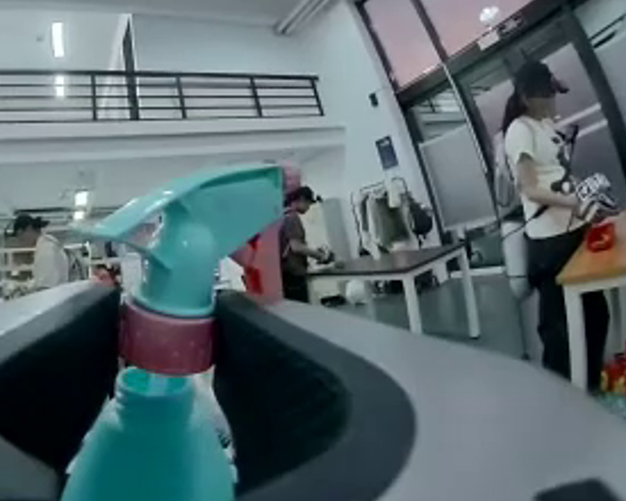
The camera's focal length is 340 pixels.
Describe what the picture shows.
A teal spray bottle with a pink collar sits between dark gripper jaws in the foreground, while people in caps stand near tables in a bright room with a railed upper level and large windows.
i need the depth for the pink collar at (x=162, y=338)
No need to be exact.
0.1 m.
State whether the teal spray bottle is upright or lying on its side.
The teal spray bottle is upright.
